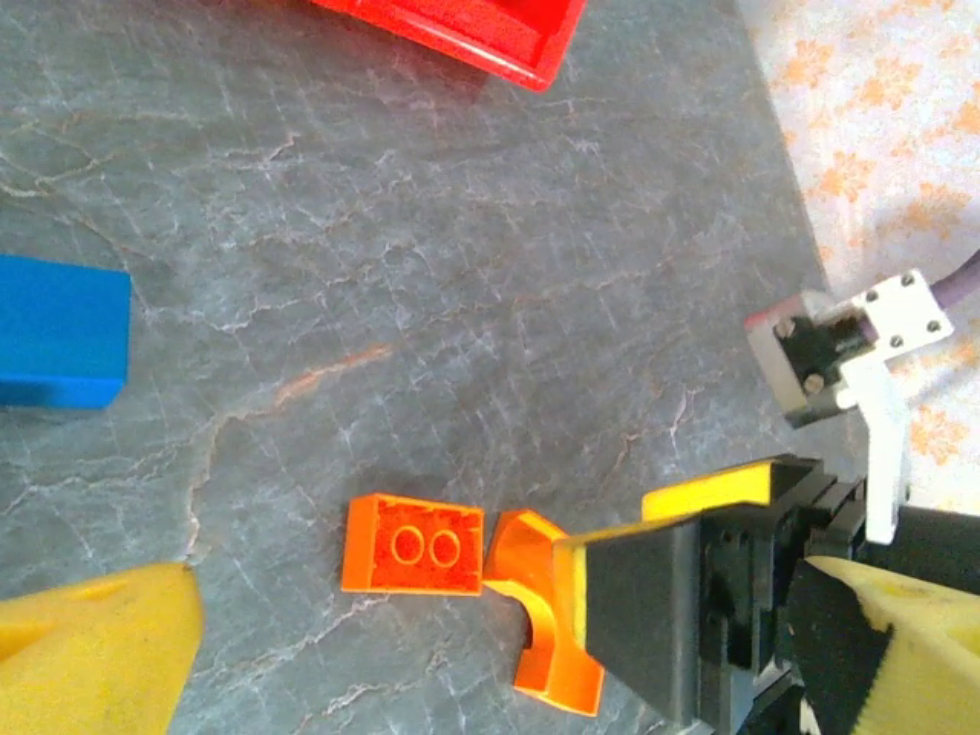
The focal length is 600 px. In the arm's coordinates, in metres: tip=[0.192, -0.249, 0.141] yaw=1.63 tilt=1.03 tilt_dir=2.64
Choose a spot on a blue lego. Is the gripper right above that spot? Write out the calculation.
Blue lego: pixel (62, 333)
Going straight down, the gripper lands at: (215, 594)
Error right in the image: about -0.057 m
Error up in the image: about 0.063 m
Image right, in the arm's axes = (cos(yaw), sin(yaw)) = (cos(1.63), sin(1.63)) = (-0.059, 0.998)
Image up, in the arm's axes = (-sin(yaw), cos(yaw)) = (-0.998, -0.059)
Move = error right * image right + error up * image up = -0.057 * (-0.059, 0.998) + 0.063 * (-0.998, -0.059) = (-0.060, -0.061) m
New position = tip + move = (0.192, -0.249) + (-0.060, -0.061) = (0.132, -0.310) m
Length of the move = sqrt((-0.060)^2 + (-0.061)^2) = 0.086 m
Lined up (within 0.02 m)? 0.086 >= 0.02, so no
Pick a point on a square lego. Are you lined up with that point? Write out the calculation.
Square lego: pixel (417, 547)
Going straight down, the gripper lands at: (215, 594)
Error right in the image: about 0.061 m
Error up in the image: about 0.015 m
Image right, in the arm's axes = (cos(yaw), sin(yaw)) = (cos(1.63), sin(1.63)) = (-0.059, 0.998)
Image up, in the arm's axes = (-sin(yaw), cos(yaw)) = (-0.998, -0.059)
Move = error right * image right + error up * image up = 0.061 * (-0.059, 0.998) + 0.015 * (-0.998, -0.059) = (-0.019, 0.060) m
New position = tip + move = (0.192, -0.249) + (-0.019, 0.060) = (0.173, -0.189) m
Length of the move = sqrt((-0.019)^2 + 0.060^2) = 0.063 m
Lined up (within 0.02 m)? 0.063 >= 0.02, so no
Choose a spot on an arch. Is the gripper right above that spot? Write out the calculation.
Arch: pixel (539, 611)
Going straight down, the gripper lands at: (215, 594)
Error right in the image: about 0.127 m
Error up in the image: about -0.007 m
Image right, in the arm's axes = (cos(yaw), sin(yaw)) = (cos(1.63), sin(1.63)) = (-0.059, 0.998)
Image up, in the arm's axes = (-sin(yaw), cos(yaw)) = (-0.998, -0.059)
Move = error right * image right + error up * image up = 0.127 * (-0.059, 0.998) + (-0.007) * (-0.998, -0.059) = (-0.001, 0.127) m
New position = tip + move = (0.192, -0.249) + (-0.001, 0.127) = (0.191, -0.122) m
Length of the move = sqrt((-0.001)^2 + 0.127^2) = 0.127 m
Lined up (within 0.02 m)? 0.127 >= 0.02, so no
